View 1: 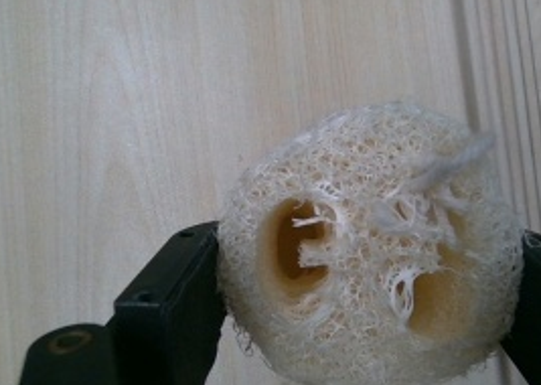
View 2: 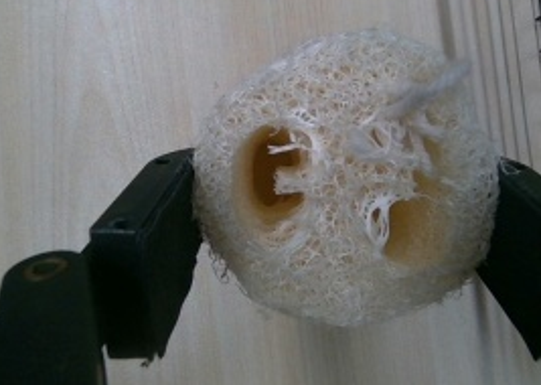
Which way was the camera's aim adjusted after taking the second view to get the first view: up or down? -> Up
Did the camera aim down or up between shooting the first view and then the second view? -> Down
